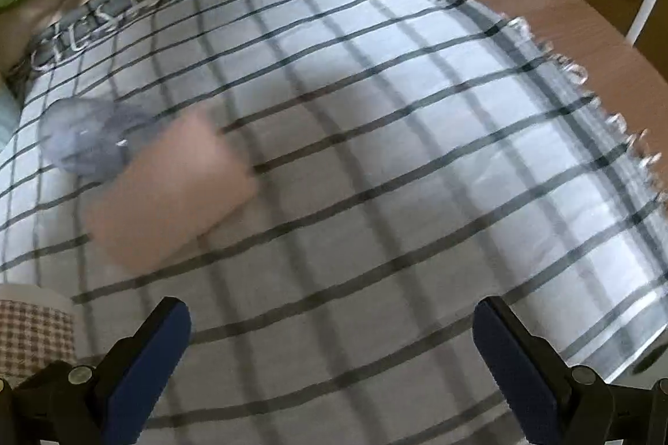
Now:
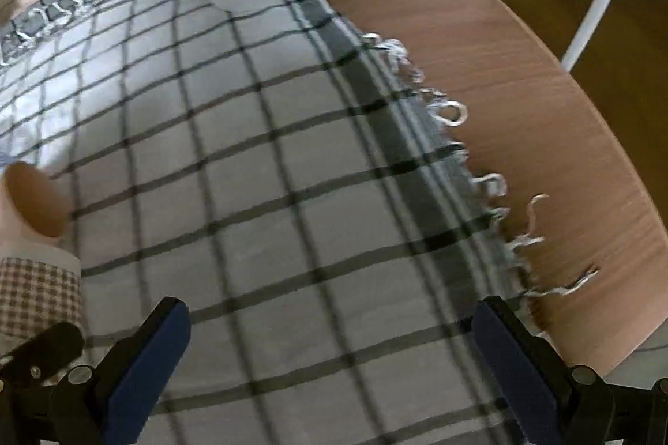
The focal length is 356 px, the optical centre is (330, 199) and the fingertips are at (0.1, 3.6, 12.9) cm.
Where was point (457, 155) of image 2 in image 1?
[593, 102]
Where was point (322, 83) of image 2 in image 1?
[480, 49]
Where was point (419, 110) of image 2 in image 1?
[556, 71]
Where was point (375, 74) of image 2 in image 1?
[518, 43]
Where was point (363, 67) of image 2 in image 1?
[507, 38]
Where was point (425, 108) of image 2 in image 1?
[560, 70]
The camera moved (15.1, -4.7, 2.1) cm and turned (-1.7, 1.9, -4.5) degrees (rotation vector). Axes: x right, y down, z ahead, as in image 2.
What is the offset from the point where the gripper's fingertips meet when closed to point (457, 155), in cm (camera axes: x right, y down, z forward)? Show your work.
Same point in image 1: (593, 102)
Lens distortion: too large to triangulate
Depth ≈ 23.6 cm
Right of the camera ≈ 8.9 cm
Down from the camera ≈ -3.1 cm
Offset = (right, down, depth) - fingertips = (8.9, -3.1, 23.6) - (0.1, 3.6, 12.9) = (8.8, -6.7, 10.7) cm
Between the fingers? no
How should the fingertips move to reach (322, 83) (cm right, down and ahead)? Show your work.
Same point in image 1: (480, 49)
Lens distortion: too large to triangulate
Depth ≈ 27.4 cm
Right of the camera ≈ -0.7 cm
Down from the camera ≈ -9.3 cm
Offset = (right, down, depth) - fingertips = (-0.7, -9.3, 27.4) - (0.1, 3.6, 12.9) = (-0.8, -12.9, 14.5) cm
Between the fingers? no
